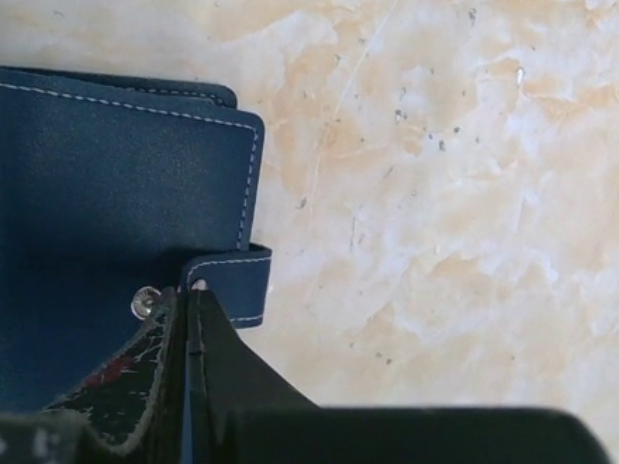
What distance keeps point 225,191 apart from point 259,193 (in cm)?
2.2

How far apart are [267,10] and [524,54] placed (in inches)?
3.91

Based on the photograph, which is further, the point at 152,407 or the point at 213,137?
the point at 213,137

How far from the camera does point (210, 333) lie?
11.0cm

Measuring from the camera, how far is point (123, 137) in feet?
0.466

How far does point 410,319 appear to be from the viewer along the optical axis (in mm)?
222

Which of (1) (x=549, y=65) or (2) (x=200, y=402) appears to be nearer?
(2) (x=200, y=402)

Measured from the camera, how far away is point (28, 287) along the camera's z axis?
139 mm

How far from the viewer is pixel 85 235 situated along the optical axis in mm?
143

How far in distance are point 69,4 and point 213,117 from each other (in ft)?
0.148

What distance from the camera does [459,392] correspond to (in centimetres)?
24.3

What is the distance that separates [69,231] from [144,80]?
1.76 inches

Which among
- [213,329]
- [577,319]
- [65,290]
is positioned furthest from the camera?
[577,319]

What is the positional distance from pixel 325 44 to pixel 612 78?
0.416ft

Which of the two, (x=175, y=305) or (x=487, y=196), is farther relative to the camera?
(x=487, y=196)

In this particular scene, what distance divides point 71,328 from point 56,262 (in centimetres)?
1.8

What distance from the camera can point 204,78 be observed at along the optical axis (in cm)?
16.4

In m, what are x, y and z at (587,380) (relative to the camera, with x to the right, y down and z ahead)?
(0.116, 0.063, 0.281)

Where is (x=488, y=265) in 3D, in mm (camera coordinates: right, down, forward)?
(64, 12, 236)

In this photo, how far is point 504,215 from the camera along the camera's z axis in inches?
9.23

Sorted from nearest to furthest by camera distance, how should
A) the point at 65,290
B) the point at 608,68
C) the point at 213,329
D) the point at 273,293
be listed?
the point at 213,329 < the point at 65,290 < the point at 273,293 < the point at 608,68

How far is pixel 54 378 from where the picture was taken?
146 millimetres

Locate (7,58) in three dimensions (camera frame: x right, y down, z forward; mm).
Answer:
(-73, -42, 137)
